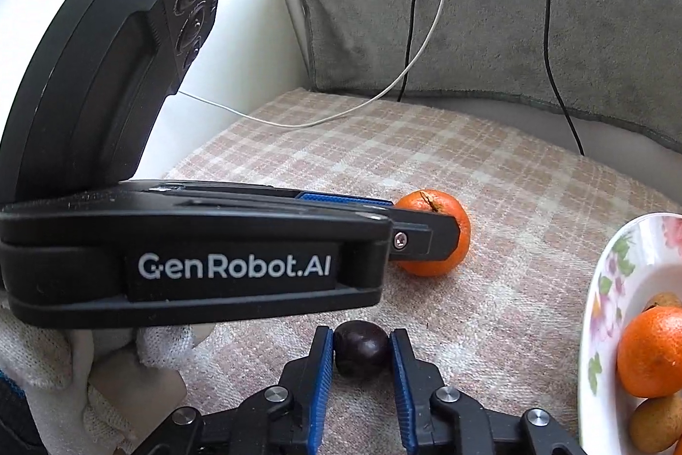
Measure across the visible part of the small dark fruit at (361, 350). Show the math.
Real size ≈ 2.4 cm
Edges: (360, 320), (363, 380)
Size in pixels = √((363 − 360)² + (380 − 320)²) = 60 px
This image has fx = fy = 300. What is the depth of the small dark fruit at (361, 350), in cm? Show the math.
Depth = focal length × real size / size in pixels = 300 × 2.4 / 60 = 12.0 cm
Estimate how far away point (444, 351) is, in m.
0.121
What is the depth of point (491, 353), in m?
0.115
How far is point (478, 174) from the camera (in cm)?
18.8
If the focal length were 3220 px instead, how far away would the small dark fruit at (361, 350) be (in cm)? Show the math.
Depth = focal length × real size / size in pixels = 3220 × 2.4 / 60 = 128.8 cm
